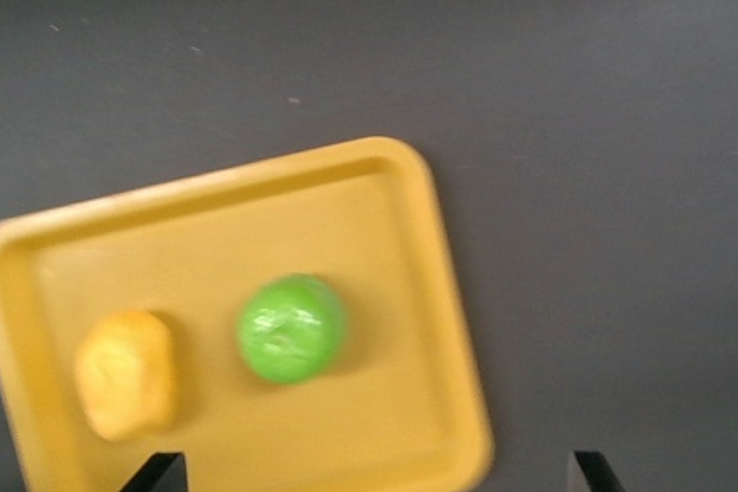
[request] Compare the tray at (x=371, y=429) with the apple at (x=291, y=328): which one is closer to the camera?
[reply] The apple.
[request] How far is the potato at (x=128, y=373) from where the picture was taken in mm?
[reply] 438 mm.
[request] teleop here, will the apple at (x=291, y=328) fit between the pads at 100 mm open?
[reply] Yes.
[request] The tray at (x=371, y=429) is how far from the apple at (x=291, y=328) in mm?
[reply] 119 mm.
